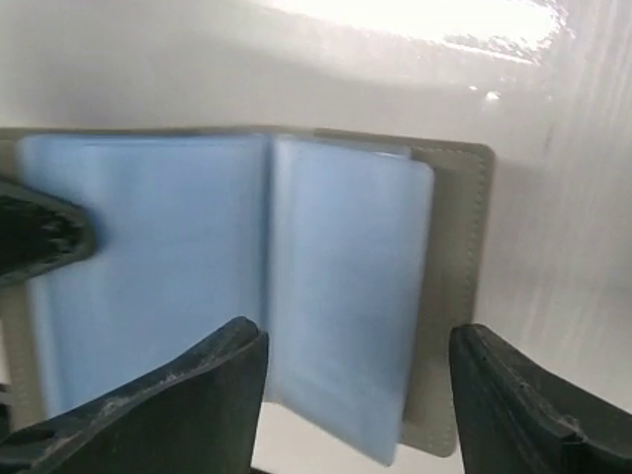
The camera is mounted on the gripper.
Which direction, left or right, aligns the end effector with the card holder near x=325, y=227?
Left.
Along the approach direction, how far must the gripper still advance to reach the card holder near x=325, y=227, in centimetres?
3.9 cm.
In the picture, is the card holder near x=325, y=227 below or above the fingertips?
Above.
